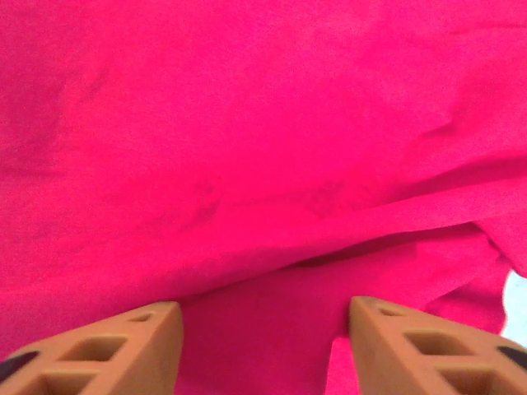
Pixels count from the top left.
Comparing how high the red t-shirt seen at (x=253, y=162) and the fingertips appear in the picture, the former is higher.
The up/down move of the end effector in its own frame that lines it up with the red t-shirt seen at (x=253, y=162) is 3 cm up.
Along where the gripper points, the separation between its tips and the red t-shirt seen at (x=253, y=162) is 4 cm.
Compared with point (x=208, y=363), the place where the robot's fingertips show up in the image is higher.
